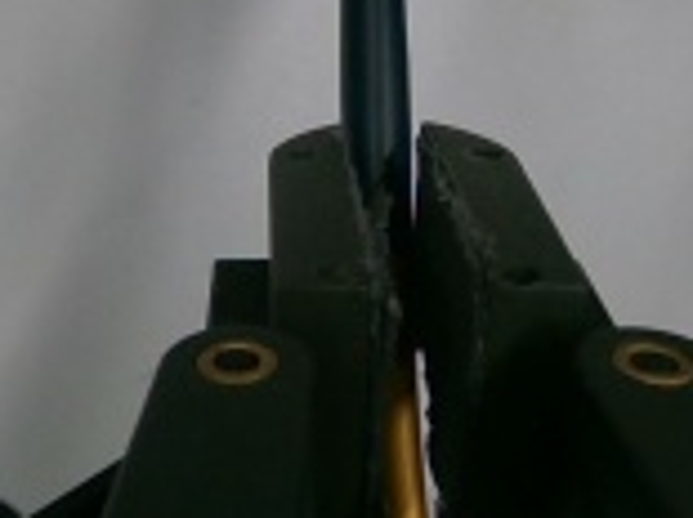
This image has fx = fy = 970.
Q1. Estimate the real-world distance between the point at x=462, y=426 and the point at x=131, y=69. (Unit: m) Answer in a sentence.
A1. Taking depth into account, the point at x=462, y=426 and the point at x=131, y=69 are 0.137 meters apart.

Q2. Determine whether the point at x=136, y=310 is positioned farther from the camera than the point at x=462, y=426. Reply YES or NO.
A2. YES

Q3. What's the distance to the point at x=96, y=82 from the camera position in m? Answer in a sentence.
A3. The camera sees the point at x=96, y=82 at a depth of 0.191 meters.

Q4. Pick the nearer of the point at x=131, y=69 and the point at x=628, y=413. Answer in a sentence.
A4. Out of the point at x=131, y=69 and the point at x=628, y=413, closest to the camera is the point at x=628, y=413.

Q5. What depth would a depth sensor at the camera report for the point at x=122, y=131 in m? Answer in a sentence.
A5. The z-distance from the camera to the point at x=122, y=131 is 0.189 meters.

